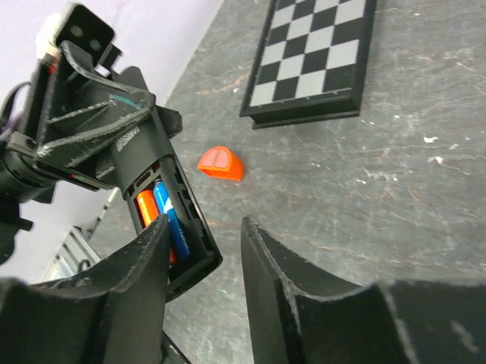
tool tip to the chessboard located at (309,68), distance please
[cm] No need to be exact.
35 centimeters.
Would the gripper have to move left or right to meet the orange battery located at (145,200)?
Left.
